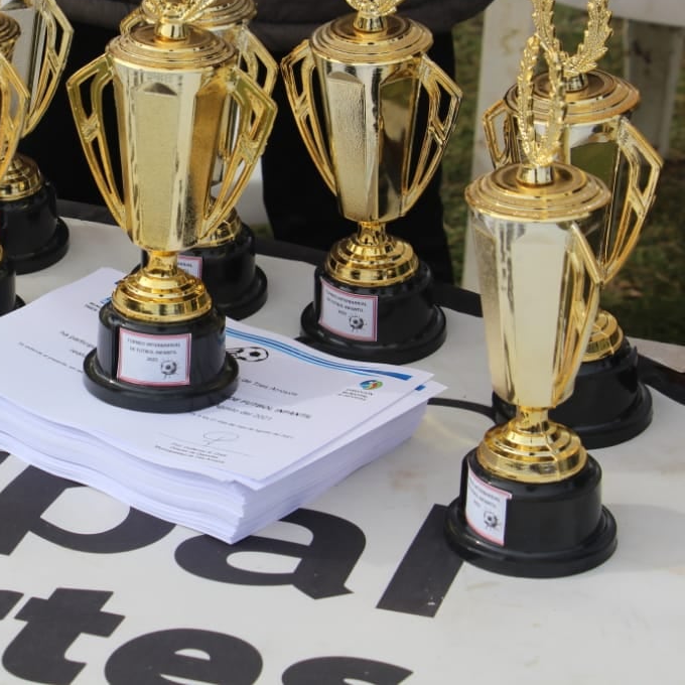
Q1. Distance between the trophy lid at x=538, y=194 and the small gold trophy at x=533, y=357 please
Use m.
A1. I get 0.10 meters.

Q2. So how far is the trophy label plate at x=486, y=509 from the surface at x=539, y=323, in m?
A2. Best guess: 0.12 meters.

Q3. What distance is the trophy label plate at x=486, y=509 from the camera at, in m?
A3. 1.41 meters, roughly.

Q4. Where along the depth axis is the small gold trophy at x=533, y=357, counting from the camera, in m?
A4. 1.37 meters.

